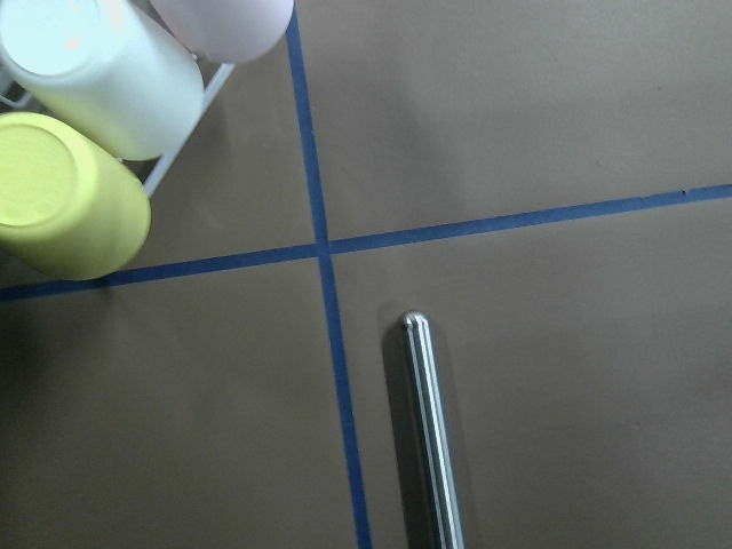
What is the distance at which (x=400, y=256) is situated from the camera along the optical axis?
38.1cm

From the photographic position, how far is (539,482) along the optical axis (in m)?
0.381

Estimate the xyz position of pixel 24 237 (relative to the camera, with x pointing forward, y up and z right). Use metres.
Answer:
(0.222, 0.017, -0.143)

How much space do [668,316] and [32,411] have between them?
0.459 m

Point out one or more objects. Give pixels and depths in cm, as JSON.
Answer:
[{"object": "muddler", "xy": [431, 447], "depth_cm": 36.2}]

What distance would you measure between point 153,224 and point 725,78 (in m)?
0.428

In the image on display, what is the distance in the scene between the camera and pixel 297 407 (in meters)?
0.378

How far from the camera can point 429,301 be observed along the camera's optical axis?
0.381 m

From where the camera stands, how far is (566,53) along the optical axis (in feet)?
1.263

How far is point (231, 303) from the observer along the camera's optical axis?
378mm

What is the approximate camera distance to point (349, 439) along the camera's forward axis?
378 millimetres

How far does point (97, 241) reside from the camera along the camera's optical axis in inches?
10.04

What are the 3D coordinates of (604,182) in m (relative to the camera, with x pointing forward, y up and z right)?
(0.385, 0.069, 0.172)

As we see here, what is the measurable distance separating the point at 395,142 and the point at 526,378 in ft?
0.635

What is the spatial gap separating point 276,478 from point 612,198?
31.4 cm
